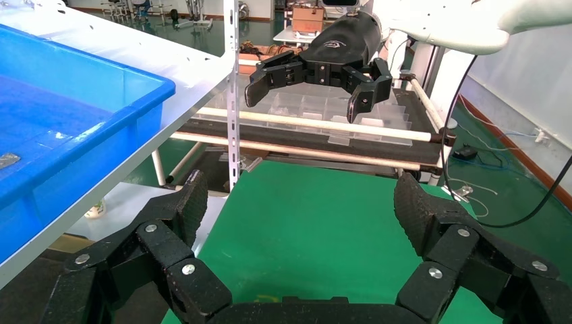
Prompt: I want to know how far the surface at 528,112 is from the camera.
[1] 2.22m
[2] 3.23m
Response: 1

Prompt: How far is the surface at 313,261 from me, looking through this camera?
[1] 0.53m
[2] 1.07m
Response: 1

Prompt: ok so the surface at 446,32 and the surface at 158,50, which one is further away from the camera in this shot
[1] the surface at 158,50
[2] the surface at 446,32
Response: 1

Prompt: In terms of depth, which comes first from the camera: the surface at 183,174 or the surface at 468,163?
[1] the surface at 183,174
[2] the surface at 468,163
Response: 1

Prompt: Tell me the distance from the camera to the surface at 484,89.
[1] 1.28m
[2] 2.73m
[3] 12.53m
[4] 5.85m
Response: 2

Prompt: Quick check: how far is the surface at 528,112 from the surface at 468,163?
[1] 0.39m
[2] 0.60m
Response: 2

